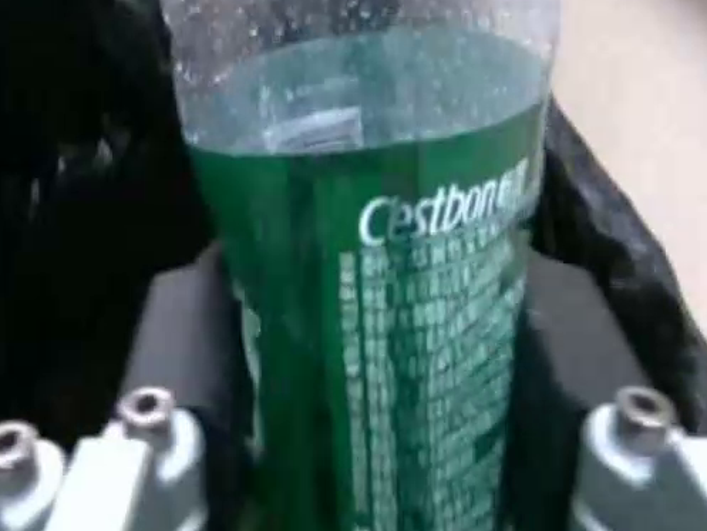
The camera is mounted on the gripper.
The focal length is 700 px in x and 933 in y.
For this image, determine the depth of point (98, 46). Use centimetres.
19.2 cm

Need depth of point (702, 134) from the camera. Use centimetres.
52.0 cm

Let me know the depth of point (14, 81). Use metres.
0.192 m

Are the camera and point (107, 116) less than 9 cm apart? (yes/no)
no

